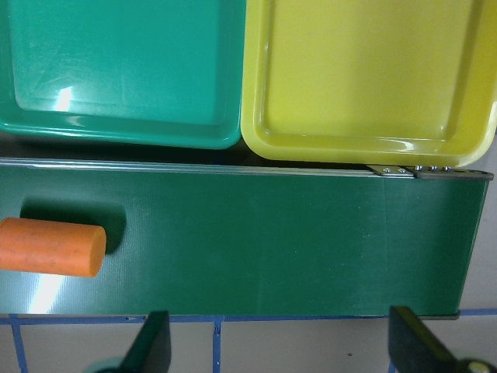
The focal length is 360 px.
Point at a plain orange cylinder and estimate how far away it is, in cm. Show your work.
Position in the image: (40, 246)
Opposite edges: (49, 272), (54, 221)
Apparent size = sqrt((54 - 49)^2 + (272 - 221)^2) = 51 px
Actual size ≈ 4.3 cm
Depth = focal length * actual size / apparent size = 360 * 4.3 / 51 = 30.4 cm
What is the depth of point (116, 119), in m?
0.368
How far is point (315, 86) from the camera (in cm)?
37.3
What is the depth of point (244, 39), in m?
0.336
